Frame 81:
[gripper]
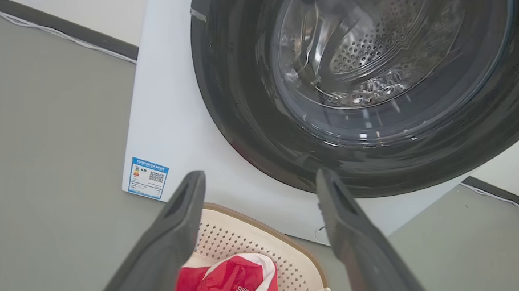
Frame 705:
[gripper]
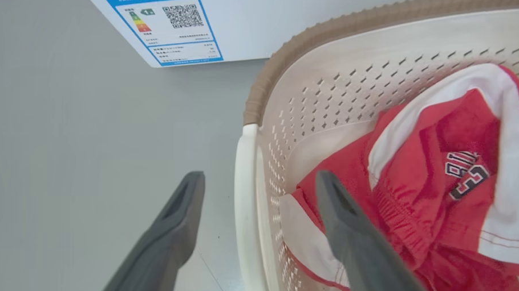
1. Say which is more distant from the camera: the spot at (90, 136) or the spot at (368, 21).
The spot at (90, 136).
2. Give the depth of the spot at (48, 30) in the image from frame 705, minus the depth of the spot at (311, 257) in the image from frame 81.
-131 mm.
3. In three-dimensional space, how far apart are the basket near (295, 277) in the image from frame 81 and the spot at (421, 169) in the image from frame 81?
Roughly 310 mm.
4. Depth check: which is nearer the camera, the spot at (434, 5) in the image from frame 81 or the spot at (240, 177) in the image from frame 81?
The spot at (434, 5) in the image from frame 81.
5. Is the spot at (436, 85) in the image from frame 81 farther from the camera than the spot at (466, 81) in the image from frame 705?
Yes.
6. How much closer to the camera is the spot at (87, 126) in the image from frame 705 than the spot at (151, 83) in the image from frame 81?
86 mm.
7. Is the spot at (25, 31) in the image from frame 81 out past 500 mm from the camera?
Yes.
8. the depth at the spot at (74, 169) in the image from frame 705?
Roughly 322 mm.
